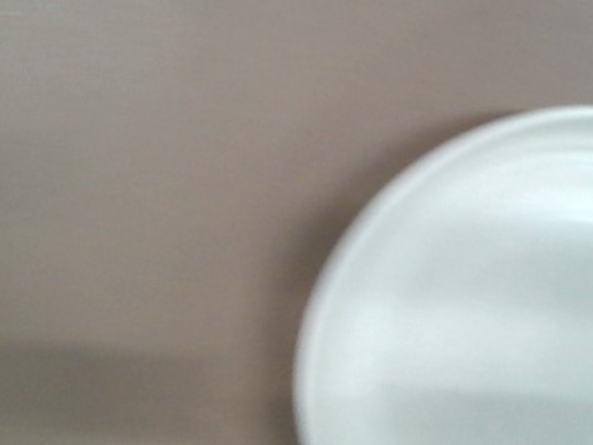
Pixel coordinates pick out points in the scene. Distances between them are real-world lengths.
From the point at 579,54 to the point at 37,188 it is 19.7 centimetres.
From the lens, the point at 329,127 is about 24.0 centimetres away.
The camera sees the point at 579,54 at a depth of 23.4 centimetres.
